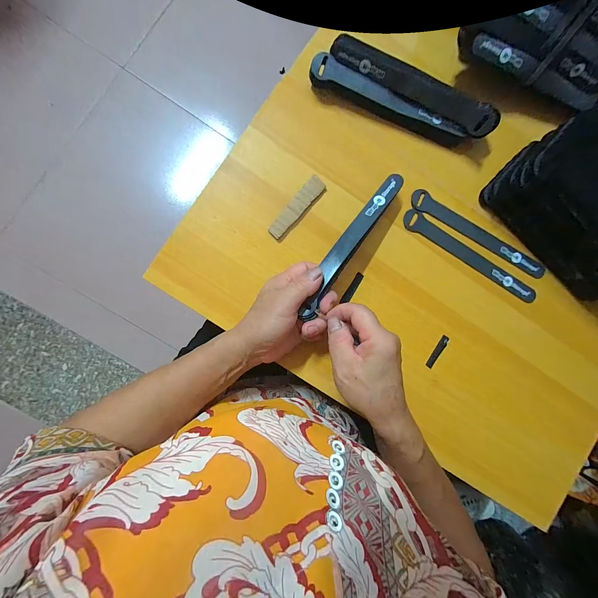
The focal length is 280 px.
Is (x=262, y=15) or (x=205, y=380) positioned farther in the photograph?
(x=262, y=15)

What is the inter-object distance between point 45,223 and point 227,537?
3.402ft

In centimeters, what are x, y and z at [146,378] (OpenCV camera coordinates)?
(-15.0, 7.8, 27.3)

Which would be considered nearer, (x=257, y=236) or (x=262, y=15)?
(x=257, y=236)

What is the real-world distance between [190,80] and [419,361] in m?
1.074

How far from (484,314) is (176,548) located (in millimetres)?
385

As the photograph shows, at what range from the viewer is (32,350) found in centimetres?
77.3

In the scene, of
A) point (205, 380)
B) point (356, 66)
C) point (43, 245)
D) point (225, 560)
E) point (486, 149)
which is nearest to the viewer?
point (225, 560)

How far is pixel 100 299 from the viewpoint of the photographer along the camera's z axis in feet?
2.693

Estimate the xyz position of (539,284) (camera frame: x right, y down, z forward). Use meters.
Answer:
(0.308, -0.019, 0.354)

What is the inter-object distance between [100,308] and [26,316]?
18.1cm

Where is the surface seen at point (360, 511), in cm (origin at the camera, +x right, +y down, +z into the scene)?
(4.3, 14.8, 19.2)

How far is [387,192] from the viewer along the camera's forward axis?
310 mm

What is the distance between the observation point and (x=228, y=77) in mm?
902

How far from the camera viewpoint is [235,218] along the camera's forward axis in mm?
322

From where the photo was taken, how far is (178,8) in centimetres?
79.3

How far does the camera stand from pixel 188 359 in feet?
0.896

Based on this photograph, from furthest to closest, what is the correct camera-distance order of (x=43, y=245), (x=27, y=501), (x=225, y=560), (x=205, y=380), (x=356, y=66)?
1. (x=43, y=245)
2. (x=356, y=66)
3. (x=205, y=380)
4. (x=27, y=501)
5. (x=225, y=560)

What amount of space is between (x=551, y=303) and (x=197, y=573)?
452 mm

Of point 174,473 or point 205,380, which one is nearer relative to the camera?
point 174,473

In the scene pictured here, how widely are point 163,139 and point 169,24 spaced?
305 millimetres

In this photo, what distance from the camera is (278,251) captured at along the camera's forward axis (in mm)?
325

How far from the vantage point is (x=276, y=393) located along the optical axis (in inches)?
13.86
